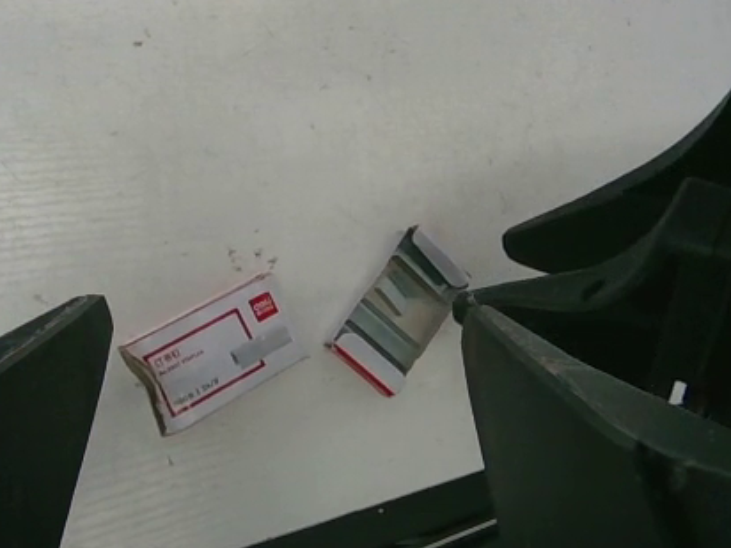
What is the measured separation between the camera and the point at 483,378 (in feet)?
0.434

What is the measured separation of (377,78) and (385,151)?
3.6cm

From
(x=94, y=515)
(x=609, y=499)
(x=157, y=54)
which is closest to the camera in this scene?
(x=609, y=499)

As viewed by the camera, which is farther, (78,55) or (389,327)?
(389,327)

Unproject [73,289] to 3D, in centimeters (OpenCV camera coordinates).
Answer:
(-11.3, 0.6, 26.2)

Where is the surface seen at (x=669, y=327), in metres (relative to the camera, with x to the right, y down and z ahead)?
(0.073, 0.012, 0.174)

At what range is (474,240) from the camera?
35.1cm

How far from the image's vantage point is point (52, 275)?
0.259 metres

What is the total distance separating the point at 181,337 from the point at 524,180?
0.647ft

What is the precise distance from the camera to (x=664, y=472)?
0.069m

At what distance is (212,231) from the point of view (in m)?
0.289

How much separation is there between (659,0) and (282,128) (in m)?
0.266

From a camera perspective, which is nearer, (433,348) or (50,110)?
(50,110)

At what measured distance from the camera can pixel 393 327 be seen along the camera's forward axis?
0.322m

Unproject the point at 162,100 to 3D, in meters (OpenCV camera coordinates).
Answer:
(-0.085, -0.073, 0.282)

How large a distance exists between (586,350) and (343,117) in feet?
0.527

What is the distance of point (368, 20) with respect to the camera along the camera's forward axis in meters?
0.331

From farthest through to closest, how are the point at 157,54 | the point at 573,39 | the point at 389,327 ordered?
1. the point at 573,39
2. the point at 389,327
3. the point at 157,54

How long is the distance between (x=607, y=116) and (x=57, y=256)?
302 mm

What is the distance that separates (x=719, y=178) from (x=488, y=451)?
13.0 centimetres

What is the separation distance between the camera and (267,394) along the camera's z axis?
0.971 feet

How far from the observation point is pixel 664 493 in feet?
0.220

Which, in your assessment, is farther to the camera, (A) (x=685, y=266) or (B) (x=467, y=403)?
(B) (x=467, y=403)
